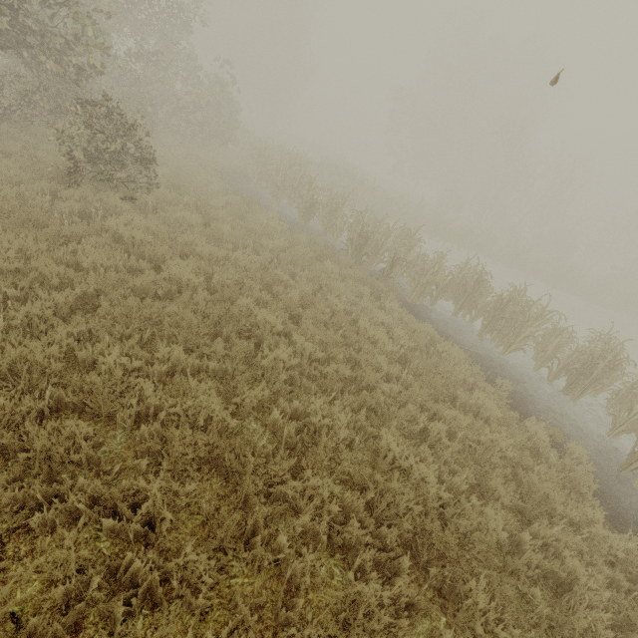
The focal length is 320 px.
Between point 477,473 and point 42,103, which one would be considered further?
point 42,103

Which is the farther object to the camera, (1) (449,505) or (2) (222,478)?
(1) (449,505)

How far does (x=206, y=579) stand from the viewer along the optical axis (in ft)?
8.90

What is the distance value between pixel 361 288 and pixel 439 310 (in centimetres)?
356

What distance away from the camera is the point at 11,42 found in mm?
7465

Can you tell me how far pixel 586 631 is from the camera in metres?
3.60

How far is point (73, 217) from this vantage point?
696 centimetres

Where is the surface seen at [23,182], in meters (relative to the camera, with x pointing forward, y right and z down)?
(7.57, -7.01, -3.23)

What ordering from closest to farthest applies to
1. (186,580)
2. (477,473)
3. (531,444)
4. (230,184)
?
(186,580) → (477,473) → (531,444) → (230,184)

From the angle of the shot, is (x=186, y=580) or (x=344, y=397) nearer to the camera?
(x=186, y=580)

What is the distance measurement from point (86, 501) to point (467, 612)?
12.8 ft

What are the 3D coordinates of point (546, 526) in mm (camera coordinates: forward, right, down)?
(4465, 3188, 2909)

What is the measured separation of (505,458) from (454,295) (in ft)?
24.7

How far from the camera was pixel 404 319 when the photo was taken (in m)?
8.80

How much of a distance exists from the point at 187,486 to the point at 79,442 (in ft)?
4.39

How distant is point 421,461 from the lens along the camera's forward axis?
488 cm

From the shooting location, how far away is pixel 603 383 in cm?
848

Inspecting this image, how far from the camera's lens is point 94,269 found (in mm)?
5922

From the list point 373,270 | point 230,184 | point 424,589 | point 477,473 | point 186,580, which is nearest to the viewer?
point 186,580

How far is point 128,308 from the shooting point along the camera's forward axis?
4.75 metres
